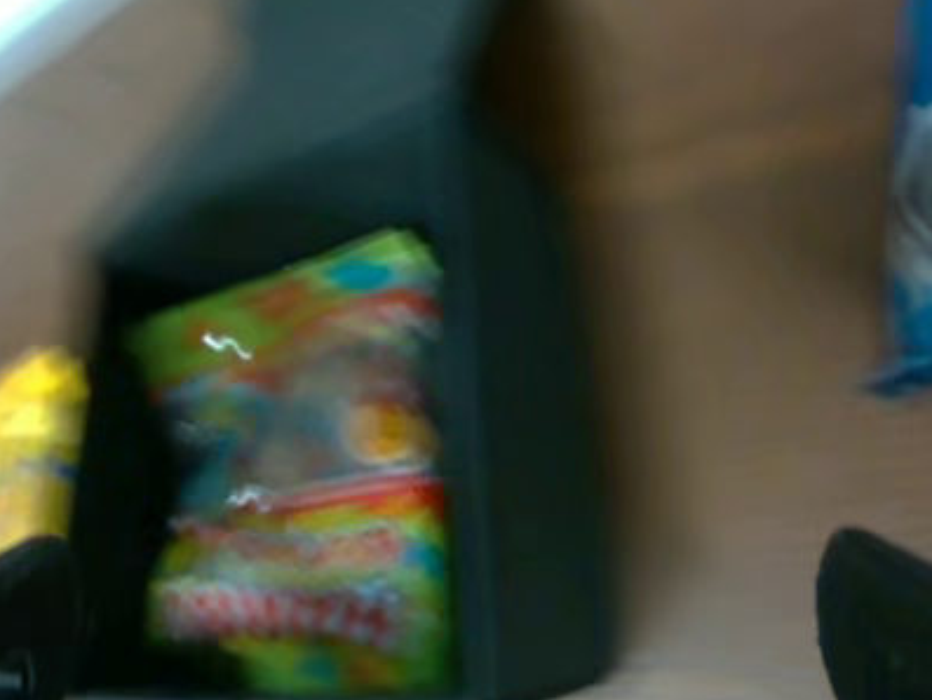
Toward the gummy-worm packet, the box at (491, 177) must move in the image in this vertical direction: down.
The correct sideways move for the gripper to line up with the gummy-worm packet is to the left.
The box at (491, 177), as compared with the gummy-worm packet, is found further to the right in the image.
